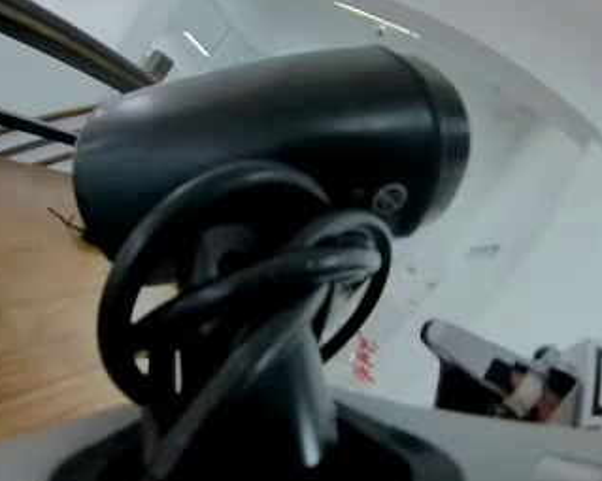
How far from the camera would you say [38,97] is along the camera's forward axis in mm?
1374

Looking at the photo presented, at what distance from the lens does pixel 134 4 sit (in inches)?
93.77

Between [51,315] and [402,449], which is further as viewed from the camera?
[51,315]

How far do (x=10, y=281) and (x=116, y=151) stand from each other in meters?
0.353

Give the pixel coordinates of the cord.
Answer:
[248,281]

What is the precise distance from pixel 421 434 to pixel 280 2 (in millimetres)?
5014

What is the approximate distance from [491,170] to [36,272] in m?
4.177

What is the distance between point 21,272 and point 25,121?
1.632ft

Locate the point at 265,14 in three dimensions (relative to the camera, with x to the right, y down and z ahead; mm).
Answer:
(-405, -3496, 3744)

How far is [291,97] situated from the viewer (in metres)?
0.087

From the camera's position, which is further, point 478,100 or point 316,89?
point 478,100

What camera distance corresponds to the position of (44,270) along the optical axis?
30.5 cm

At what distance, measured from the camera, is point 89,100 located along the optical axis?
1.746 meters

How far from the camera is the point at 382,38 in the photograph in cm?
334.9

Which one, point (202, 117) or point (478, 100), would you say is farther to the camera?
point (478, 100)

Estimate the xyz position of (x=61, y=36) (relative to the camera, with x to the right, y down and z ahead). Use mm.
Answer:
(-509, -477, 421)

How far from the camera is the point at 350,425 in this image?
0.072 meters

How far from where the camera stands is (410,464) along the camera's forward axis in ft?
0.186
